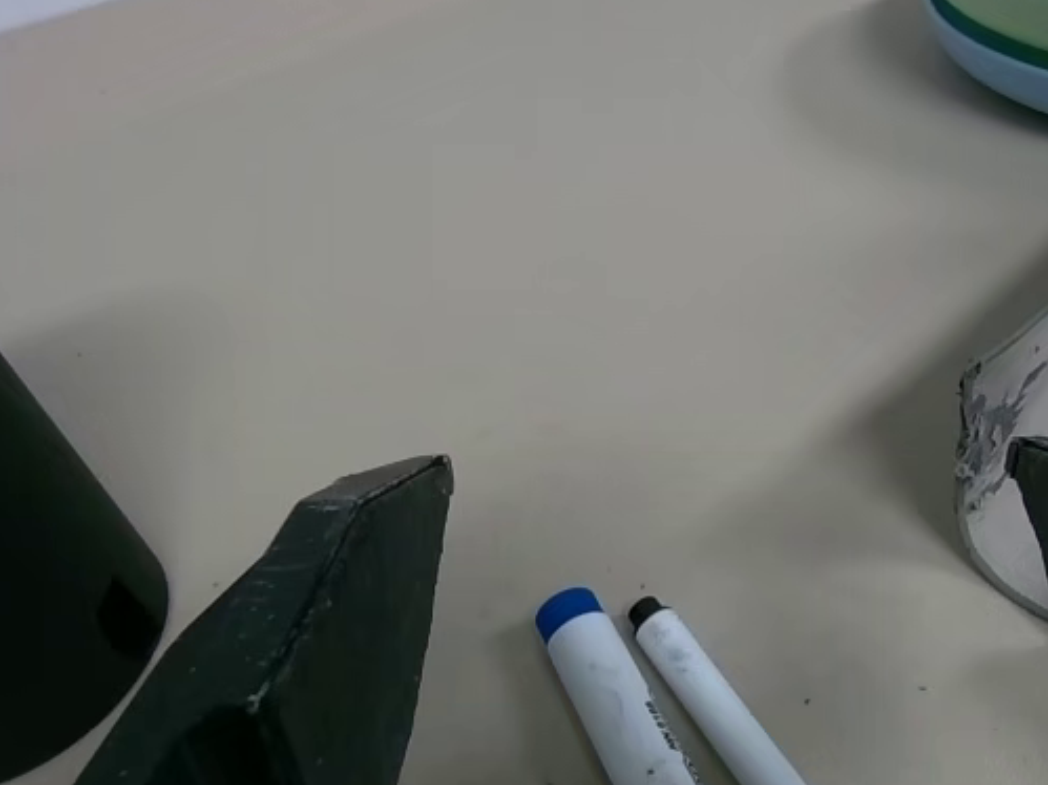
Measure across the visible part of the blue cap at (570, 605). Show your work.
True span ≈ 1.2 cm
Edge pixels: (535, 626), (592, 594)
Span in pixels = √((592 − 535)² + (626 − 594)²) = 65 px
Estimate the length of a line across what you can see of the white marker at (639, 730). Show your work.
True span ≈ 1.2 cm
Edge pixels: (598, 752), (663, 718)
Span in pixels = √((663 − 598)² + (752 − 718)²) = 73 px
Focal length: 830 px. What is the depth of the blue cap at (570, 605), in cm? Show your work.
Distance from the camera = focal length × true span / span in pixels = 830 × 1.2 / 65 = 15.3 cm
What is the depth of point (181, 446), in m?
0.198
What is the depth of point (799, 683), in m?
0.146
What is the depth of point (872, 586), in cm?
15.9
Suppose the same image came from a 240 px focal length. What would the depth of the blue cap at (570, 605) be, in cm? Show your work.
Distance from the camera = focal length × true span / span in pixels = 240 × 1.2 / 65 = 4.4 cm
